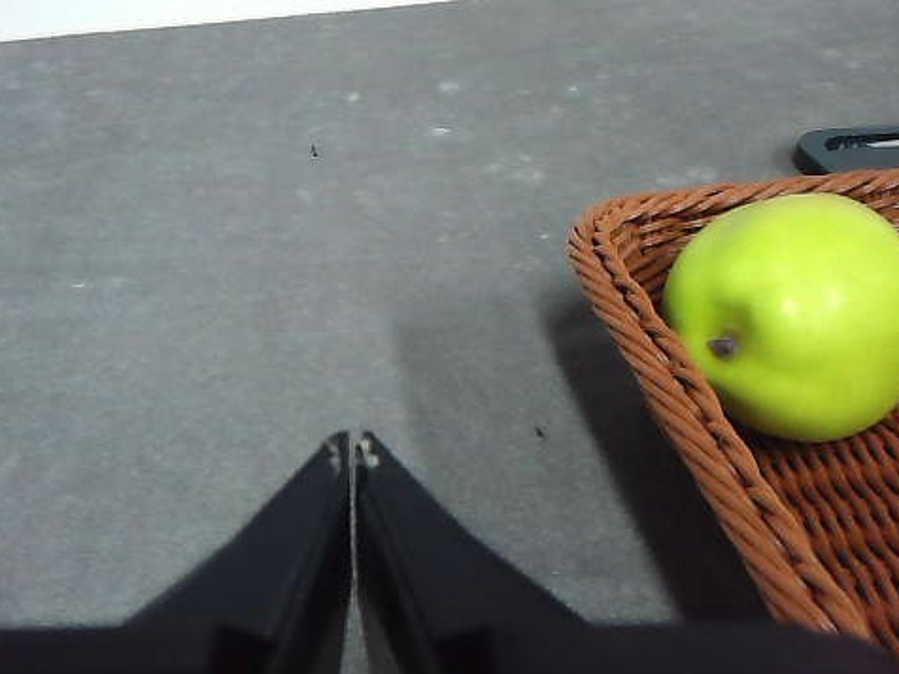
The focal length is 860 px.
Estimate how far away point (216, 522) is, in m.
0.277
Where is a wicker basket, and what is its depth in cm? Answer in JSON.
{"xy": [792, 474], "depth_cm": 26.0}
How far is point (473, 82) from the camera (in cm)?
58.1
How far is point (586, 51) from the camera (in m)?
0.615
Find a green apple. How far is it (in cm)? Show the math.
Position in the image: (803, 318)
Endpoints: (733, 210), (885, 415)
Span in the image = √((885 − 733)² + (415 − 210)²) = 255 px
Actual span ≈ 7.1 cm
Depth = focal length × actual span ÷ span in the image = 860 × 7.1 ÷ 255 = 23.9 cm
